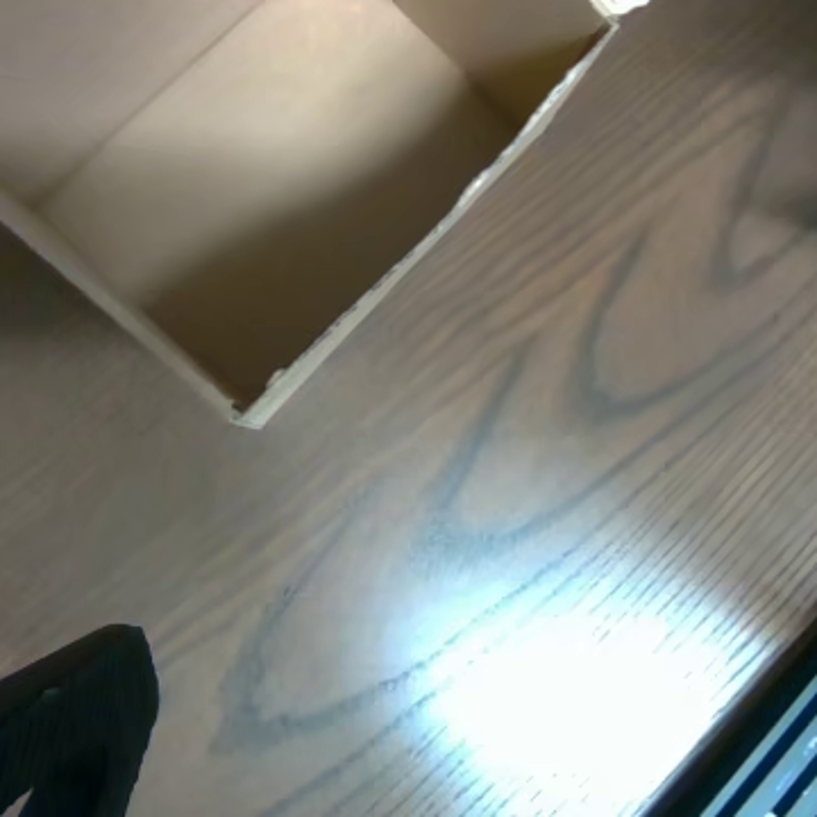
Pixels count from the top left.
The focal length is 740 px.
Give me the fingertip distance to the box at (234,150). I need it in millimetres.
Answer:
293
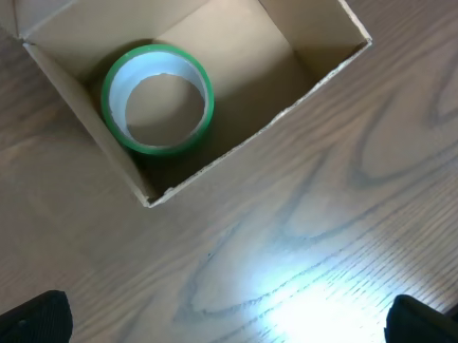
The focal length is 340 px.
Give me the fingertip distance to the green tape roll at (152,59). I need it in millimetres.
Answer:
245
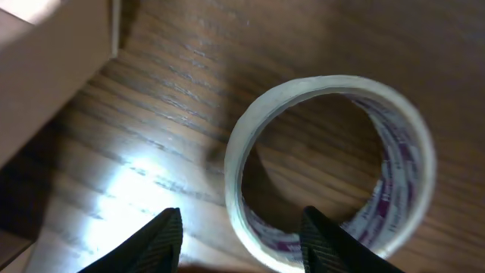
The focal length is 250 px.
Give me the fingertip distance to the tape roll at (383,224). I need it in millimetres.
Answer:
72
